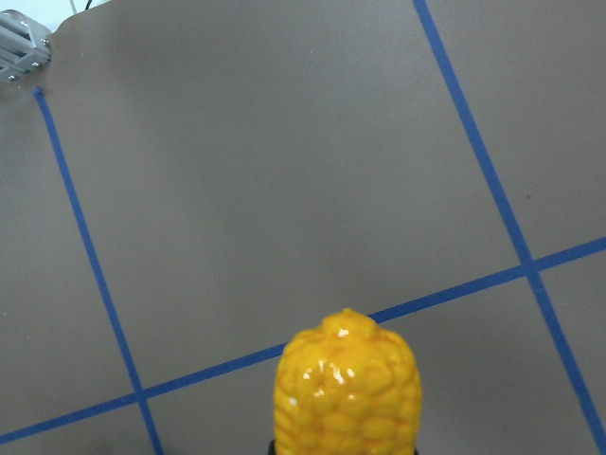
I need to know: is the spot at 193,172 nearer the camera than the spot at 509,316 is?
no
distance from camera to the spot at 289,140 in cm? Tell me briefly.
Estimated at 42.0 cm.
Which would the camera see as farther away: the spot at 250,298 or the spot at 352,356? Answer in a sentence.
The spot at 250,298 is deeper.
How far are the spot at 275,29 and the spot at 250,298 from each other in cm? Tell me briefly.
approx 26.1 cm
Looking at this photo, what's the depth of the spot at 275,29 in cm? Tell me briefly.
About 42.6 cm.
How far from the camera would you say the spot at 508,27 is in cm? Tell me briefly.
Maybe 37.7 cm.
